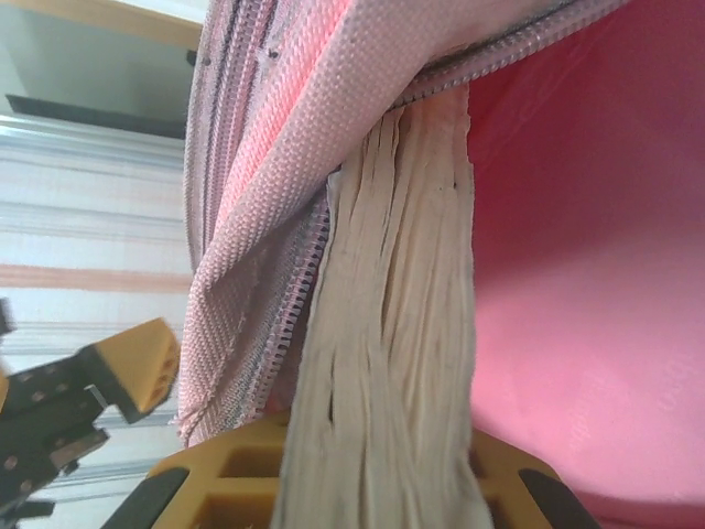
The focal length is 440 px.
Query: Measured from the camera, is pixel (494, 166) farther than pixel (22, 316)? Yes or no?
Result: No.
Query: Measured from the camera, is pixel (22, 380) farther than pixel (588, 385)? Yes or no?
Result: Yes.
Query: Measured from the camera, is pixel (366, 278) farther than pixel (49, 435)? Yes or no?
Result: No.
